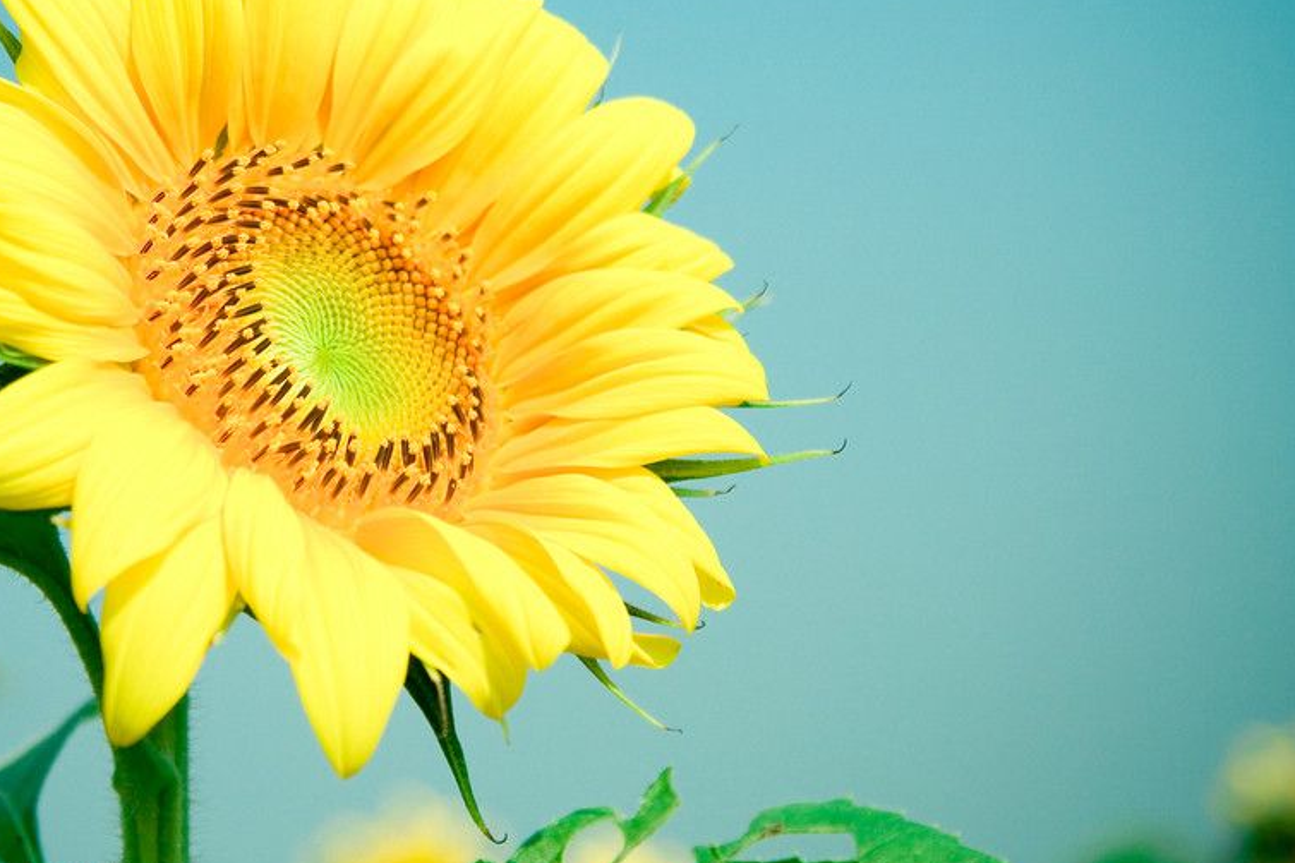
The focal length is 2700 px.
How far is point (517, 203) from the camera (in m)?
0.529
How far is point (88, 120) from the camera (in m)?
0.475
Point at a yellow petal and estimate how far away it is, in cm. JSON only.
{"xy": [186, 9], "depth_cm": 48.0}
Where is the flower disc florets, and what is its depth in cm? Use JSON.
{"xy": [313, 330], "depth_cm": 52.6}
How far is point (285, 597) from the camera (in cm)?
42.0
